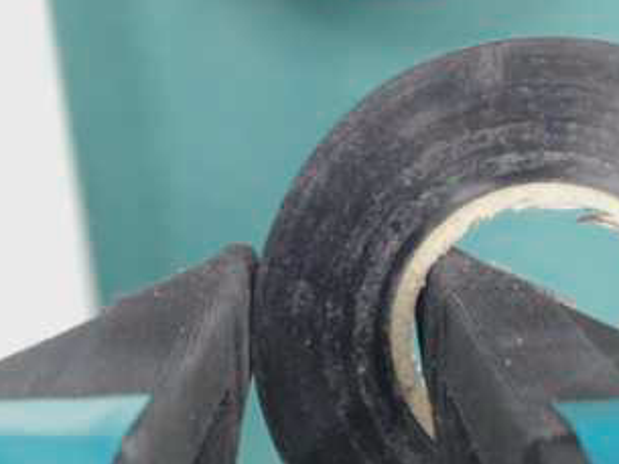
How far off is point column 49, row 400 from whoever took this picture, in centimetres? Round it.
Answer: 10 centimetres, roughly.
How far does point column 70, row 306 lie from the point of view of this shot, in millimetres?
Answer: The depth is 217 millimetres.
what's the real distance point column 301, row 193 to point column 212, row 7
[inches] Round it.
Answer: They're about 4 inches apart.
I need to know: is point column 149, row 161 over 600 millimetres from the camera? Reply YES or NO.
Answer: NO.
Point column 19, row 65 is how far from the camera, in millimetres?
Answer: Roughly 239 millimetres.
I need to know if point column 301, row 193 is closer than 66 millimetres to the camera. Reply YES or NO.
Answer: NO.
